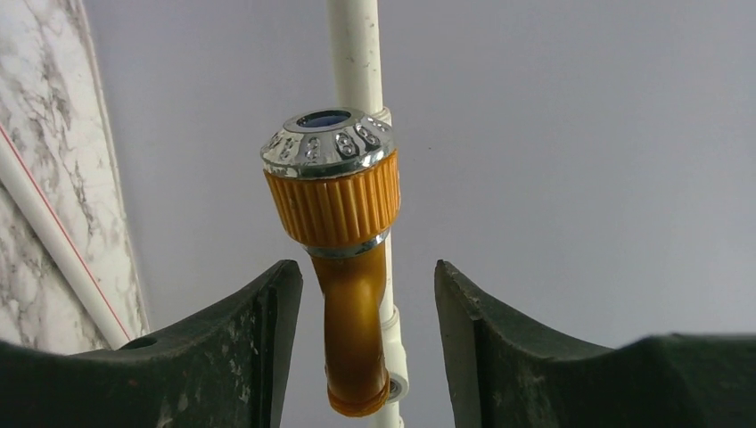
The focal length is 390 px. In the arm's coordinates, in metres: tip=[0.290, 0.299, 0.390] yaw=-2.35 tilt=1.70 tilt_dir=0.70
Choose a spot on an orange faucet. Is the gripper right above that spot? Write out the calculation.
Orange faucet: at (334, 201)
Where the gripper would land: left of the image
Gap right in the image: about 0.008 m
Gap up in the image: about -0.052 m
Image right, in the arm's axes = (cos(yaw), sin(yaw)) = (cos(-2.35), sin(-2.35)) = (-0.703, -0.711)
Image up, in the arm's axes = (-sin(yaw), cos(yaw)) = (0.711, -0.703)
Move = gap right * image right + gap up * image up = 0.008 * (-0.703, -0.711) + (-0.052) * (0.711, -0.703) = (-0.043, 0.031) m
New position = tip + move = (0.290, 0.299) + (-0.043, 0.031) = (0.247, 0.330) m
Distance to move = sqrt((-0.043)^2 + 0.031^2) = 0.053 m
Lined up (within 0.02 m)? 0.053 >= 0.02, so no
